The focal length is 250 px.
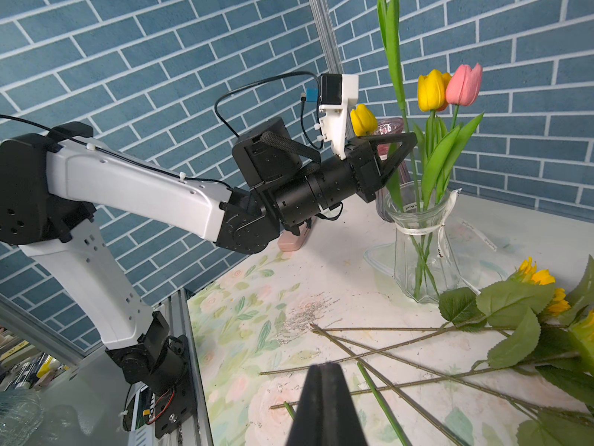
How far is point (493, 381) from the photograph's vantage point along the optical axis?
30.0 cm

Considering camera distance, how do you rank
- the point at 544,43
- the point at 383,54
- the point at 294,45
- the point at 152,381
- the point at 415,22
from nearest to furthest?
the point at 544,43, the point at 152,381, the point at 415,22, the point at 383,54, the point at 294,45

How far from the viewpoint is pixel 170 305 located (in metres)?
0.742

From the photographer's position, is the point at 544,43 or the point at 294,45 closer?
the point at 544,43

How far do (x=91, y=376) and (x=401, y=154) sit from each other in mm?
832

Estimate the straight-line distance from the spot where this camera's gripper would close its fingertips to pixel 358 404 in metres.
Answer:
0.328

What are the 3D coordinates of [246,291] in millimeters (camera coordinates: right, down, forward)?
(-126, 164, 651)

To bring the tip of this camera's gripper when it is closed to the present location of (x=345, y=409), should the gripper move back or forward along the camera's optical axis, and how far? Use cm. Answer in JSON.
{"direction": "back", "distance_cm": 2.4}

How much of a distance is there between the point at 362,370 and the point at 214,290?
0.470 metres

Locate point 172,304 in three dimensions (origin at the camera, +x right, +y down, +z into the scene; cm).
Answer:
(-35.1, 21.8, 74.4)

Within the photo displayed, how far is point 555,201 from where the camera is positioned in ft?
1.506

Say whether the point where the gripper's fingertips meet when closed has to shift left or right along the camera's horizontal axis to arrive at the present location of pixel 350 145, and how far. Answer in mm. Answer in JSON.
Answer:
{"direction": "right", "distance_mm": 62}

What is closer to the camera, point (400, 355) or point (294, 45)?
point (400, 355)

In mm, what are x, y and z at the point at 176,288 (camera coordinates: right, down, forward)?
(-358, 186, 785)

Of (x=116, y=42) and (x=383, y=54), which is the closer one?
(x=116, y=42)

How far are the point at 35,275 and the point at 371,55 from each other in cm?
96.3

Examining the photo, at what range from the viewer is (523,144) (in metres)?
0.460

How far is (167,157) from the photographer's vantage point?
2.214 ft

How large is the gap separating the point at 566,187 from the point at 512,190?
3.58 inches

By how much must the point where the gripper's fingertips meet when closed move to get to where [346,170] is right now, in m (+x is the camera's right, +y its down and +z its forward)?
(0.055, -0.114, 0.219)

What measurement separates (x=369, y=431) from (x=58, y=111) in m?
0.792

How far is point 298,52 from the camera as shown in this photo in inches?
28.90

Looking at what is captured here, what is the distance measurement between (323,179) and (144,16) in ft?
1.883

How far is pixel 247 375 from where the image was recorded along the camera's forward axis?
462 mm

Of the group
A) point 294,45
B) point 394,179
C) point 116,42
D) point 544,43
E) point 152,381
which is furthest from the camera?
point 294,45

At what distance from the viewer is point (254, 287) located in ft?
2.141

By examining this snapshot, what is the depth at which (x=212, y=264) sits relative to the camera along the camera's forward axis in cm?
81.0
